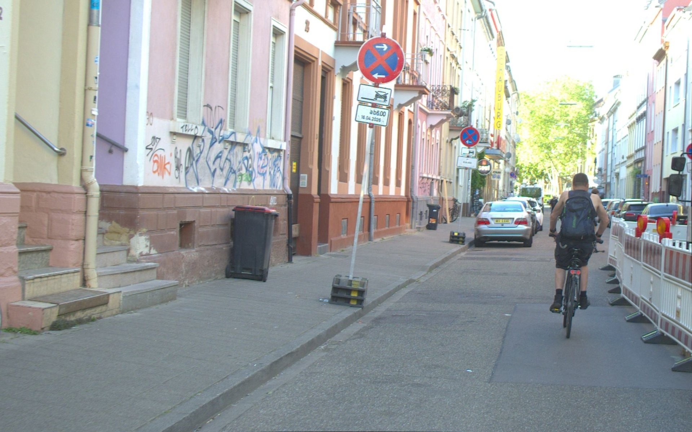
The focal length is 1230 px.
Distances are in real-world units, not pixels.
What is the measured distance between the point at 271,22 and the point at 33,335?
34.2 feet

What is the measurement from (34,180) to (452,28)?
40601 mm

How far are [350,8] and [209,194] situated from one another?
10.8m

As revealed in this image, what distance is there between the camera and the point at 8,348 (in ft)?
30.2

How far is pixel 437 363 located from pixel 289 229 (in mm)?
10412

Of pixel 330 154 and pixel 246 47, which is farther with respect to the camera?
pixel 330 154

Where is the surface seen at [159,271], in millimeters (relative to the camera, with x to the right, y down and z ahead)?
(-2060, 664, 13836)

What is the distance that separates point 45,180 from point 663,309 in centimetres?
694

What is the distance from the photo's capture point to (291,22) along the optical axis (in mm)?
20800

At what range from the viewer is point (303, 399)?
898cm

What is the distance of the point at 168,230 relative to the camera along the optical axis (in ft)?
47.5

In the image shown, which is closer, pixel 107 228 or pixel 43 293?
pixel 43 293

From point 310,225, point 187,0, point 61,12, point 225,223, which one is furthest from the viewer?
point 310,225

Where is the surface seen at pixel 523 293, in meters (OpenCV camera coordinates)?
(2.70, 1.23, 18.55)

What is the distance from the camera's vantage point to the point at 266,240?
56.9 ft

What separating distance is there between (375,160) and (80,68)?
19546 mm

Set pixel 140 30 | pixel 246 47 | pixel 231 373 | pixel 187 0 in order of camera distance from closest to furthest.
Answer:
pixel 231 373, pixel 140 30, pixel 187 0, pixel 246 47

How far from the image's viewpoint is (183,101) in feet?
49.2

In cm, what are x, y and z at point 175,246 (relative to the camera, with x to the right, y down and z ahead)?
(-201, 42, 1480)

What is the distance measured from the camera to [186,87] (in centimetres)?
1533

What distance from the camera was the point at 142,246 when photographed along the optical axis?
45.2 feet

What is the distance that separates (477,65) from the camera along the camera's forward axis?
224 feet

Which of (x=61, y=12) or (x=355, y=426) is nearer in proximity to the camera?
(x=355, y=426)
